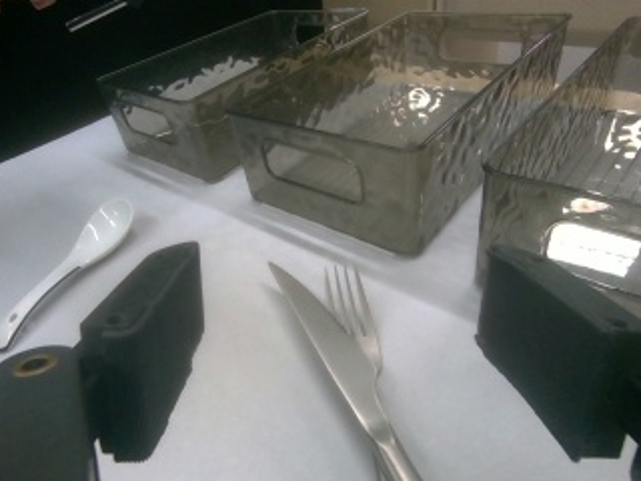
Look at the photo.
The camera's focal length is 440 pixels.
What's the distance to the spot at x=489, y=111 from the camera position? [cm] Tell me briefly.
Close to 28.8 centimeters.

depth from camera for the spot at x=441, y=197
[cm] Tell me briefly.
27.2 centimeters, roughly.

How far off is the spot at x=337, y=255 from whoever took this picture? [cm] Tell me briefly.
28.8 centimeters from the camera.

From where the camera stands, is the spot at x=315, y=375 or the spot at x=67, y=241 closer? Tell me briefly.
the spot at x=315, y=375

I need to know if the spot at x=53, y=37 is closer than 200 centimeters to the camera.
yes

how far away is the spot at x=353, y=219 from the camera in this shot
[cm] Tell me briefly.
About 28.6 centimeters.

